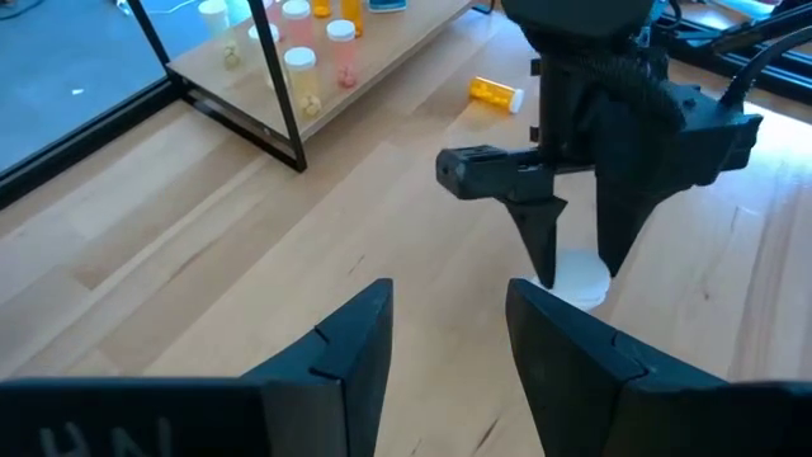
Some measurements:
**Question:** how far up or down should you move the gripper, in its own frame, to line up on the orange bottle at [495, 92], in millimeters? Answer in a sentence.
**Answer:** For the arm to point straight at the orange bottle at [495, 92], its up/down shift in the tool frame is 46 millimeters up.

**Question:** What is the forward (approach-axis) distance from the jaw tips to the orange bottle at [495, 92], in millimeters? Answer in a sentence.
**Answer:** In the pointing direction, the distance still to close between the jaws and the orange bottle at [495, 92] is 420 millimeters.

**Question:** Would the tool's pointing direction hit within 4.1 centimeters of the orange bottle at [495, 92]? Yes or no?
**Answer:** no

